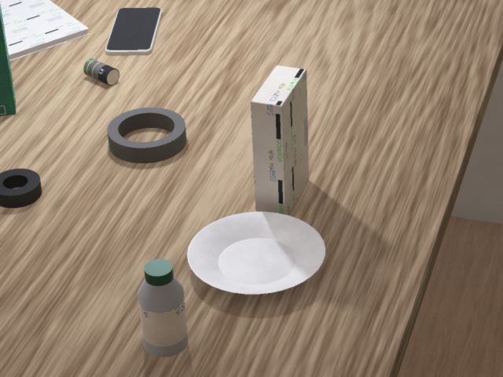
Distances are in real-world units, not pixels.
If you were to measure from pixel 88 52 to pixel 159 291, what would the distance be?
28.41 inches

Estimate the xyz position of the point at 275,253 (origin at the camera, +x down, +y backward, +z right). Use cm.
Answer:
(7.6, -158.0, 2.8)

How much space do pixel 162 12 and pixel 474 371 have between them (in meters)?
0.909

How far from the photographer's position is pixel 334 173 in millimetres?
1724

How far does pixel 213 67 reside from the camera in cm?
197.5

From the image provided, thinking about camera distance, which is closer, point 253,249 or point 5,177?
point 253,249

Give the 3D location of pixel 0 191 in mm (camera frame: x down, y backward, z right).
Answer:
(3, -1688, -316)

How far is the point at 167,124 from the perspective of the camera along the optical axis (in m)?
1.823

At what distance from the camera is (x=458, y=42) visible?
6.592 feet

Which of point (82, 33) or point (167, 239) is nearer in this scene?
point (167, 239)

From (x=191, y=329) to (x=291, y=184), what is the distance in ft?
0.846

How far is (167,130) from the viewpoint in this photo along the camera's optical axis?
1.829 metres

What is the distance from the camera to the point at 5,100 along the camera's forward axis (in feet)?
6.129

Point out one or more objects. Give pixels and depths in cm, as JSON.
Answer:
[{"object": "bottle", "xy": [163, 310], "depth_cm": 140.4}]

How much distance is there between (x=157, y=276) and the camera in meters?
1.391

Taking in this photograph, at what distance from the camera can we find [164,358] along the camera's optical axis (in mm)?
1438

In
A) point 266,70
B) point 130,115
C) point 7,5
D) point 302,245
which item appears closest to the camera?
point 302,245

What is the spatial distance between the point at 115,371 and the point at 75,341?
0.070 m
